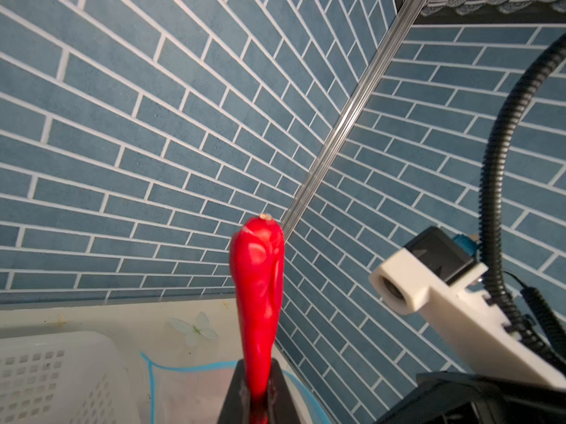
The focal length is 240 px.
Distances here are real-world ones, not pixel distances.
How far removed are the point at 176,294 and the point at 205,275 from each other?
0.291 feet

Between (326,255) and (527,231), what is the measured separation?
1.253 ft

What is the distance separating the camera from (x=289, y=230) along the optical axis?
2.488 feet

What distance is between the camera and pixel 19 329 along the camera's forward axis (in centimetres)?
30.6

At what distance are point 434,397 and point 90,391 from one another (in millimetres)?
357

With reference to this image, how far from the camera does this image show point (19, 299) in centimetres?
35.0

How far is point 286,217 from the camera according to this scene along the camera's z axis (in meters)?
0.749

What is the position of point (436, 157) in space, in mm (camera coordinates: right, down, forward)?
(336, -110, 583)

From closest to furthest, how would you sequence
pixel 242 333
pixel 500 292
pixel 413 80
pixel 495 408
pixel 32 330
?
pixel 242 333 → pixel 495 408 → pixel 500 292 → pixel 32 330 → pixel 413 80

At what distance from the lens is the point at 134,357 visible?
1.235 ft

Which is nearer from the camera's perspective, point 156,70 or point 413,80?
point 156,70

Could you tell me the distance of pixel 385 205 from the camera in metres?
0.621

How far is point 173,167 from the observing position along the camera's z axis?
17.26 inches

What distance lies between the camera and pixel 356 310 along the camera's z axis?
1.982ft

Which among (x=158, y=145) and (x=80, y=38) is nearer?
(x=80, y=38)

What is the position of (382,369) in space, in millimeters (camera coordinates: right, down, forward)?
(224, 337, 546)

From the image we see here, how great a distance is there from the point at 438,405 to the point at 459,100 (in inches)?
24.89

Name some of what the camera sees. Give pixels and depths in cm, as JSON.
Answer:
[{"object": "red chilli", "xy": [258, 286], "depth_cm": 6.4}]
